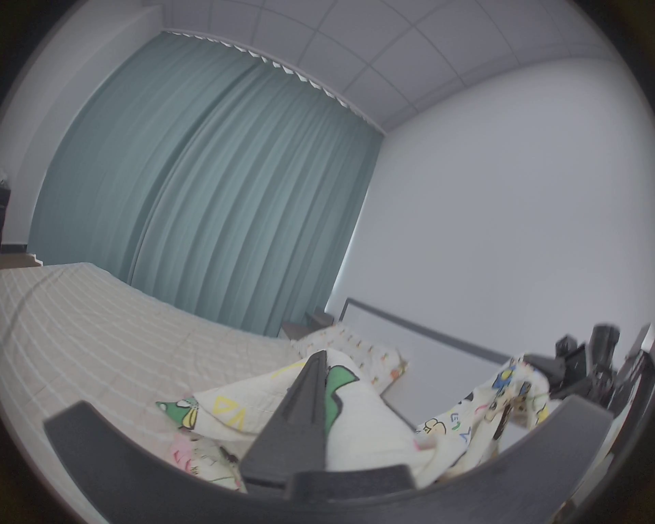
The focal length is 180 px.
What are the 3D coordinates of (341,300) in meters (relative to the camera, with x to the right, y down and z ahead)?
(0.126, 0.336, 1.532)

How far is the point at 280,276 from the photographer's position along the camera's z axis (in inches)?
57.09

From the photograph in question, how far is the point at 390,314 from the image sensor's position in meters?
0.984

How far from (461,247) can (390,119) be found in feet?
6.216

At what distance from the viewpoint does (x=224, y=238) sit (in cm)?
124.5

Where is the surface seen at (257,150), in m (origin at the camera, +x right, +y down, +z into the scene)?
(-0.589, -0.942, 1.287)

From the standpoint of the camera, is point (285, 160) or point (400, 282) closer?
point (400, 282)

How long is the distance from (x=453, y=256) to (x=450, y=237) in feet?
0.388

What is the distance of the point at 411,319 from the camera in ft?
2.824

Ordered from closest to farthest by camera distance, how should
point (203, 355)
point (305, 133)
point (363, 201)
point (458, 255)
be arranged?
point (203, 355) < point (458, 255) < point (305, 133) < point (363, 201)

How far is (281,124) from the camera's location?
1.369 m

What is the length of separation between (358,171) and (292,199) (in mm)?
847

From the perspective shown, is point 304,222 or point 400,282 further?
point 304,222

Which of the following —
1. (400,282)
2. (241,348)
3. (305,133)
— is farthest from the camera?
(305,133)

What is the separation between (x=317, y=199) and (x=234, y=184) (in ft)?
2.440

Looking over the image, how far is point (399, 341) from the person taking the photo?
0.842 meters

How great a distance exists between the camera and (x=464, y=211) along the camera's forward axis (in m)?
0.785

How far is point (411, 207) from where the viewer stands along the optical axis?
3.836ft

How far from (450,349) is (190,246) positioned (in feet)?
5.555

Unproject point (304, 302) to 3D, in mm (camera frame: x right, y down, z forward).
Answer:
(-210, 377, 1622)

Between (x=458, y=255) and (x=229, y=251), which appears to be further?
(x=229, y=251)

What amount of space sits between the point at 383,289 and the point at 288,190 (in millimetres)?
1097

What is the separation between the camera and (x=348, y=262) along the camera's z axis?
1661 mm
